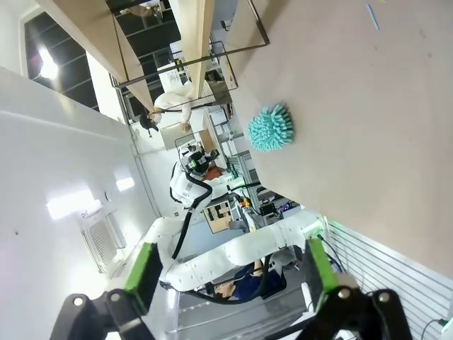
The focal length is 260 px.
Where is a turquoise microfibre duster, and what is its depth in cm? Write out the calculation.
Pixel: (270, 129)
Edges: (266, 106), (274, 149)
Size in the image = √((274 − 266)² + (149 − 106)²) = 44 px
Physical size ≈ 11.7 cm
Depth = focal length × physical size / size in the image = 260 × 11.7 / 44 = 69.1 cm
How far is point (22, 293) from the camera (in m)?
1.324
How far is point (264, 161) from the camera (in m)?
0.962
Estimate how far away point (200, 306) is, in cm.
404.5
